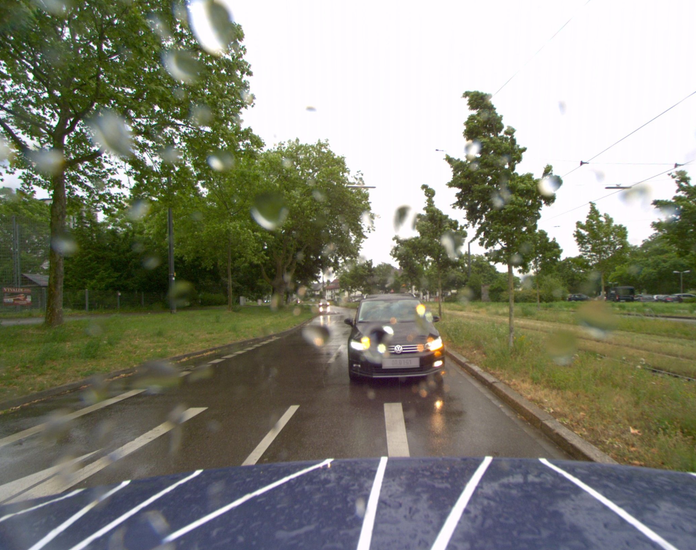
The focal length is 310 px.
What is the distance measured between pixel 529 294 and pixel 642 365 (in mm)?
37704

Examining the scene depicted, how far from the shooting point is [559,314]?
16.4 metres

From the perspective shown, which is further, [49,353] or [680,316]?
[680,316]

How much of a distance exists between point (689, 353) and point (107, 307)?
1169 inches

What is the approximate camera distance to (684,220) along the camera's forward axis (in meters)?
10.2

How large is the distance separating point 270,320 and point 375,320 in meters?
14.5

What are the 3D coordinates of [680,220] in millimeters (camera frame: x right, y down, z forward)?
(12453, -2064, 10273)

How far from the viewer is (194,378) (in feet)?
23.8

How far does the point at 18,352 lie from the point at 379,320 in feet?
29.1

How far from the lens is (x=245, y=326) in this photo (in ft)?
52.8

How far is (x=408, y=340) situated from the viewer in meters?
5.16

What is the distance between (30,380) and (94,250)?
790 inches

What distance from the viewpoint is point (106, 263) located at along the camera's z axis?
23.8 metres

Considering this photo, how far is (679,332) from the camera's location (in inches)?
372

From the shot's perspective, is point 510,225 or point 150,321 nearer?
point 510,225

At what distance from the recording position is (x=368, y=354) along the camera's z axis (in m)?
5.07

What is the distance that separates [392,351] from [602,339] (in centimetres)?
886

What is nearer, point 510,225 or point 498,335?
point 510,225

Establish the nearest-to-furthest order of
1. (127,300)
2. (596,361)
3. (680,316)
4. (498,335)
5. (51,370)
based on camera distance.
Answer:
(596,361) → (51,370) → (498,335) → (680,316) → (127,300)

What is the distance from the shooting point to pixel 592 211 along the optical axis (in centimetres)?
1592

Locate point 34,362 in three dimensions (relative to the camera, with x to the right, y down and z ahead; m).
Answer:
(-6.44, 1.87, 7.19)

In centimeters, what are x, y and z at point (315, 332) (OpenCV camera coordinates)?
(-148, 295, 1570)

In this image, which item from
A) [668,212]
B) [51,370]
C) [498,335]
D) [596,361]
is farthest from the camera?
[668,212]
